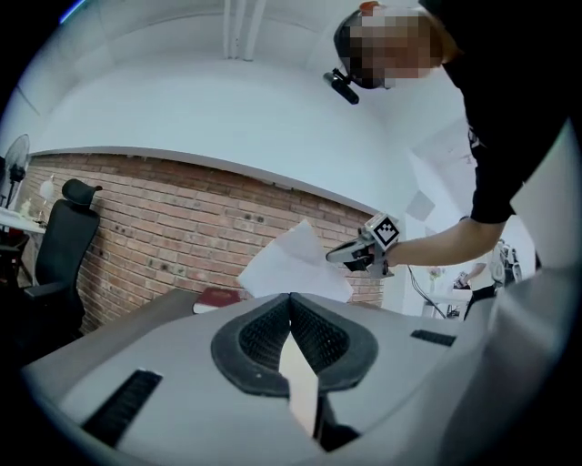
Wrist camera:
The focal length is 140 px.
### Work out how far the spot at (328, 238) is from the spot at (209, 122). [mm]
approx. 1053 mm

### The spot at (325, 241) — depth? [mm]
approx. 881 mm

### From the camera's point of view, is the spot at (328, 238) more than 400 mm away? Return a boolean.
true

